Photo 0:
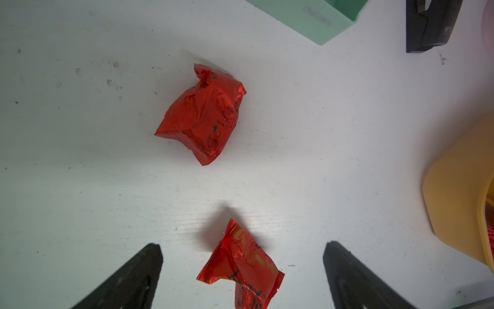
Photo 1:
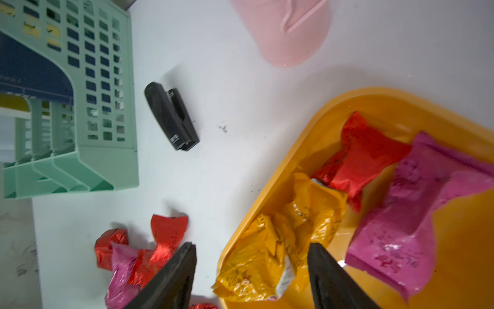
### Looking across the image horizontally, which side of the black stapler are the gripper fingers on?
Right

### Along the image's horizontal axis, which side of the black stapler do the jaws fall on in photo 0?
Left

